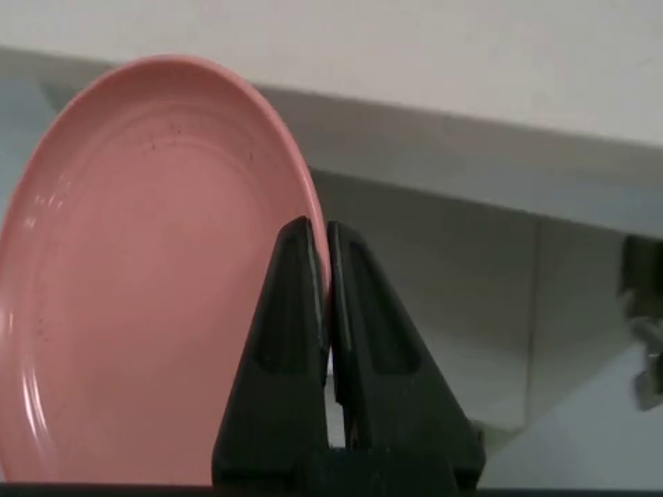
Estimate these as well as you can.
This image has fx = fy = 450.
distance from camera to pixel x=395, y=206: 0.637 m
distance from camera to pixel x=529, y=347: 0.508 m
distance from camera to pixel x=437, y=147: 0.197 m
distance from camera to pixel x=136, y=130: 0.163 m
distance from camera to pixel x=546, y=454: 0.386 m
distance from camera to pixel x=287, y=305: 0.092 m
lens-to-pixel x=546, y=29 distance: 0.203 m
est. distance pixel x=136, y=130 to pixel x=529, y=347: 0.471 m
